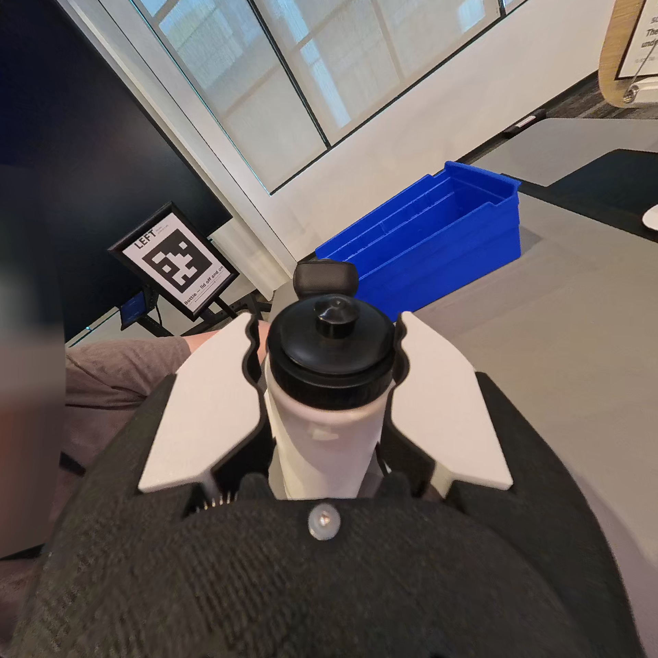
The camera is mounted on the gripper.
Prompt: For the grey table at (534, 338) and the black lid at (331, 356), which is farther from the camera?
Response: The grey table.

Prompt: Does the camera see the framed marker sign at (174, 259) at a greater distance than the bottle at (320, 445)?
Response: Yes.

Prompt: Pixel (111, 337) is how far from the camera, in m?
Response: 3.400 m.

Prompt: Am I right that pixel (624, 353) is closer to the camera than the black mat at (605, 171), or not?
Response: Yes.

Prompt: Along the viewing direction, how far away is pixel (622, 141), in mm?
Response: 414 mm.

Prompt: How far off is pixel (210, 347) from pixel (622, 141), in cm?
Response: 64.4 cm.

